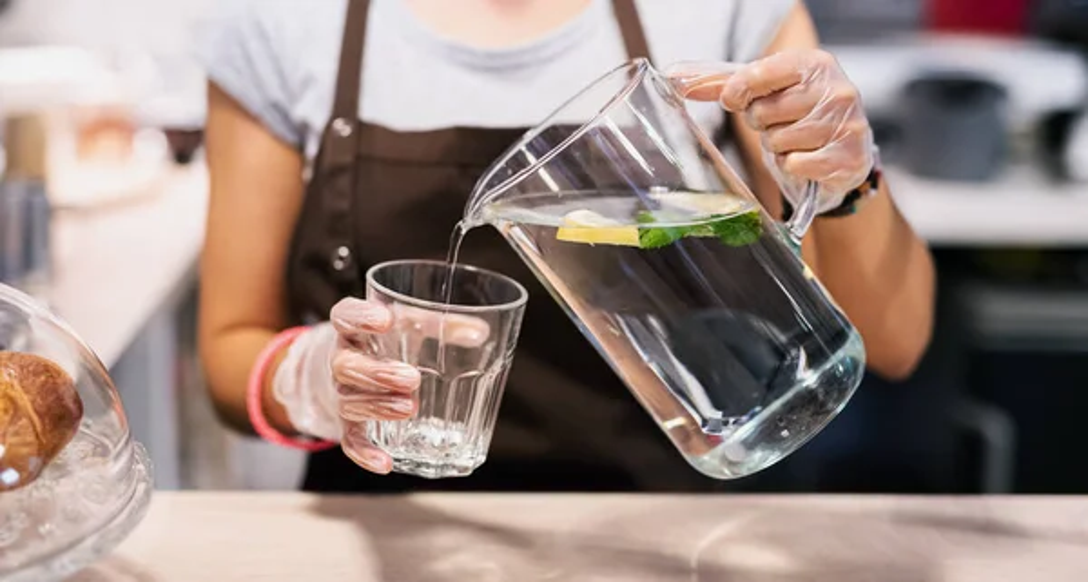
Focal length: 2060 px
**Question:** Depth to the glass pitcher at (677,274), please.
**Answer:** Approximately 42.1 inches.

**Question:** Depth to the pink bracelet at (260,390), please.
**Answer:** Approximately 52.1 inches.

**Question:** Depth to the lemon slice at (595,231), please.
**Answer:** Approximately 41.5 inches.

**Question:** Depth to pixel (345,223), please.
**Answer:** Approximately 56.6 inches.

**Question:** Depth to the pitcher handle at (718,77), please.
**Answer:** Approximately 43.3 inches.

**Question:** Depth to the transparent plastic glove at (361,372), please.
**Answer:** Approximately 43.6 inches.

